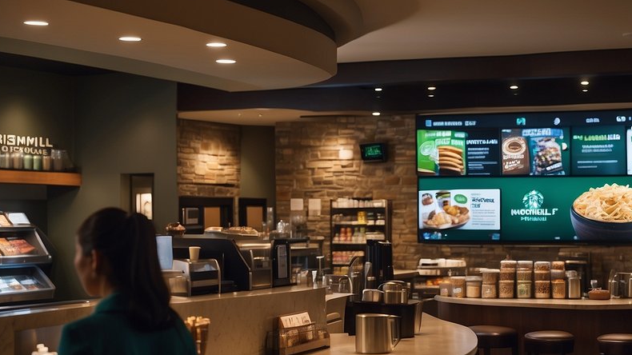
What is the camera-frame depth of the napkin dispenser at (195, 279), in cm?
427.7
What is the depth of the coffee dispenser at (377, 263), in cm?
692.6
